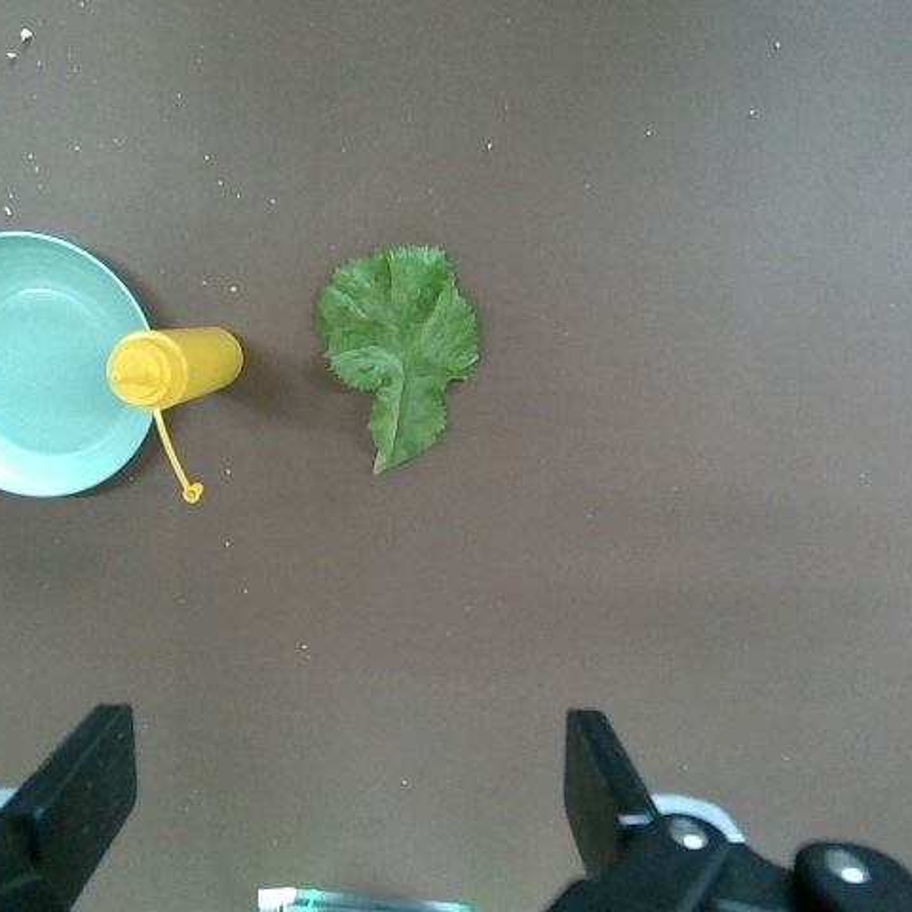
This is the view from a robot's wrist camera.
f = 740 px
Prompt: Would a gripper moving from the lettuce leaf to the yellow squeeze bottle at (158,369) need to go leftward in the frame?
Response: yes

Prompt: A person stands opposite the camera, facing it. Is 'reach left from the lettuce leaf' the right advice for getting the yellow squeeze bottle at (158,369)?
Response: no

